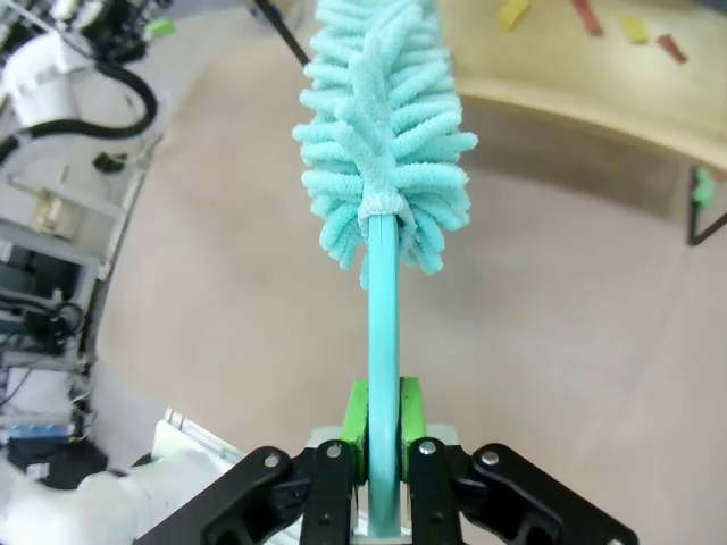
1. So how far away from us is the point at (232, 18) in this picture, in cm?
196.4
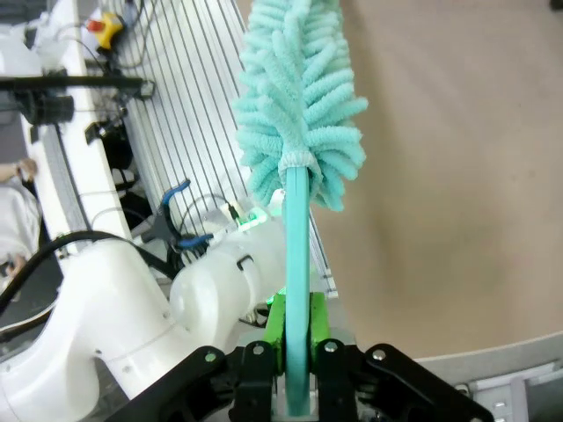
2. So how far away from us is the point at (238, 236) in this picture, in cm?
52.8
